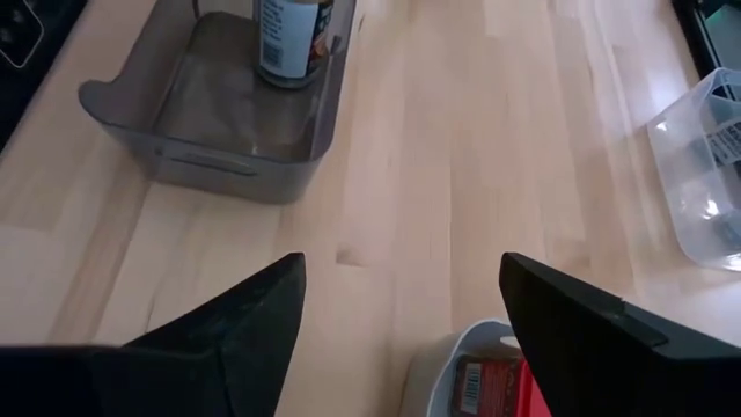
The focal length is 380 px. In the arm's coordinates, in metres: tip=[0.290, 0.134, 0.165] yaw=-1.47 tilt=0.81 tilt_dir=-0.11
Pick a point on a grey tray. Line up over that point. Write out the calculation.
Grey tray: at (227, 134)
Going straight down, the gripper lands at: (331, 334)
Offset right in the picture ~ -0.092 m
Offset up in the picture ~ 0.150 m
Picture right, in the arm's axes = (cos(yaw), sin(yaw)) = (cos(-1.47), sin(-1.47)) = (0.101, -0.995)
Picture up, in the arm's axes = (-sin(yaw), cos(yaw)) = (0.995, 0.101)
Move = offset right * picture right + offset up * picture up = -0.092 * (0.101, -0.995) + 0.150 * (0.995, 0.101) = (0.140, 0.107) m
Goal = tip + move = (0.290, 0.134) + (0.140, 0.107) = (0.430, 0.241) m
Distance to move = sqrt(0.140**2 + 0.107**2) = 0.176 m
Already lined up (within 0.02 m)? 0.176 >= 0.02, so no
